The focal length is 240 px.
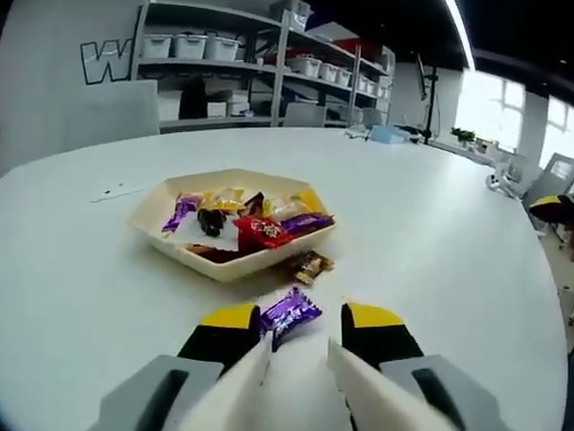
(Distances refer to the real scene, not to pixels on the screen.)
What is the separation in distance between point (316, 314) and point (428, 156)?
1110 millimetres

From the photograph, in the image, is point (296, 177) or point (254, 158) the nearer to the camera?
point (296, 177)

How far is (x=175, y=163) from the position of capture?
451 mm

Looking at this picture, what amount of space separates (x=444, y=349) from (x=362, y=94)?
4.31m

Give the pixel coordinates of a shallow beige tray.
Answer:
[160,201]

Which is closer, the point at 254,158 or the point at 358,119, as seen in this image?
the point at 254,158

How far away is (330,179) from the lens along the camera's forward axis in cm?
44.2

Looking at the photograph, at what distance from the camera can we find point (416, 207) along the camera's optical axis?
0.35 metres

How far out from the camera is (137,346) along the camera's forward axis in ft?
0.36

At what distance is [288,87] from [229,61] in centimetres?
143.8

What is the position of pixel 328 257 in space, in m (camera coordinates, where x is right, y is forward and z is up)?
(0.039, 0.219, -0.040)

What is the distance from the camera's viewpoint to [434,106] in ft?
13.56

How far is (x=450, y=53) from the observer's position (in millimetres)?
3259

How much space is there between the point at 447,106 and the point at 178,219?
5906 mm

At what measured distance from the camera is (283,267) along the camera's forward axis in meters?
0.20

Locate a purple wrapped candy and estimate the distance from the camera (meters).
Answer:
[290,314], 0.135 meters

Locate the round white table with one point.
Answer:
[60, 289]

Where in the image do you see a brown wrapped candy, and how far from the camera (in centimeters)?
[306, 263], 18.9 centimeters

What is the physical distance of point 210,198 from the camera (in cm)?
25.7

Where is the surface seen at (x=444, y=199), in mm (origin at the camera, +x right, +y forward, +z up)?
(324, 406, 29)
